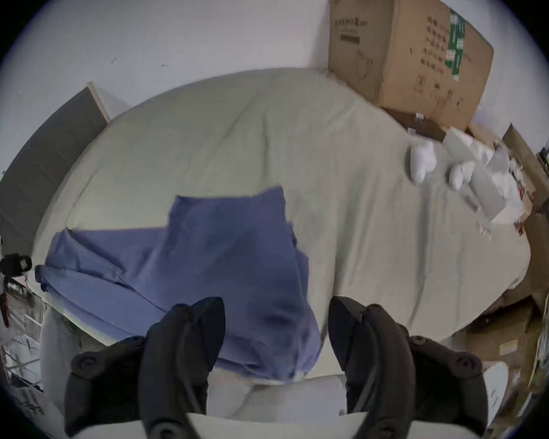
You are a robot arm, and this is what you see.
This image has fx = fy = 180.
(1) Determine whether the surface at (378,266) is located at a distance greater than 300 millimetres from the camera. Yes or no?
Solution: No
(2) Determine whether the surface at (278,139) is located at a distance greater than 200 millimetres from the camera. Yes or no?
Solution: Yes
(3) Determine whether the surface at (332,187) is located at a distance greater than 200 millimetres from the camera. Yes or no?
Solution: Yes
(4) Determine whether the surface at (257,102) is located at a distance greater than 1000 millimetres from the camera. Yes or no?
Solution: No
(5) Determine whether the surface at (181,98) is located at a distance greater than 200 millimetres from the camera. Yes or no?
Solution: Yes
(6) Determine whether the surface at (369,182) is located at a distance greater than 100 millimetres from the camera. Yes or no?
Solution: Yes
